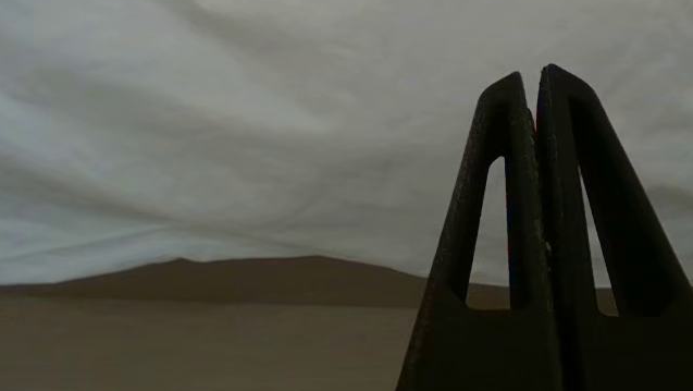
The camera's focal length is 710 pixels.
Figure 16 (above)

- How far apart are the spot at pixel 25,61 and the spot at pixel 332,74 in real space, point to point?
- about 160 millimetres
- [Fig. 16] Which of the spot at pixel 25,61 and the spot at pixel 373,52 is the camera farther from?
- the spot at pixel 25,61
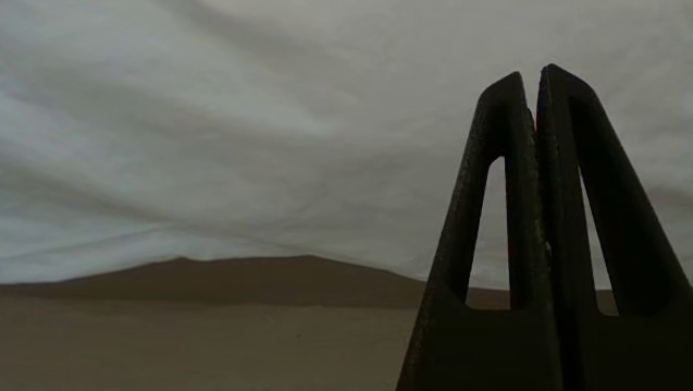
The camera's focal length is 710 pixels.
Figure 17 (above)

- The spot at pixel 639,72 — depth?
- about 304 millimetres
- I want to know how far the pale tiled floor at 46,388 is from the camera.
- about 873 millimetres
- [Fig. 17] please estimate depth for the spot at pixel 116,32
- about 365 millimetres
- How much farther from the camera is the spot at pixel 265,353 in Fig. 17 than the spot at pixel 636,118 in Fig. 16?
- 523 millimetres
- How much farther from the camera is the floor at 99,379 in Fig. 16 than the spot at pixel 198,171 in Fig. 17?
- 478 millimetres
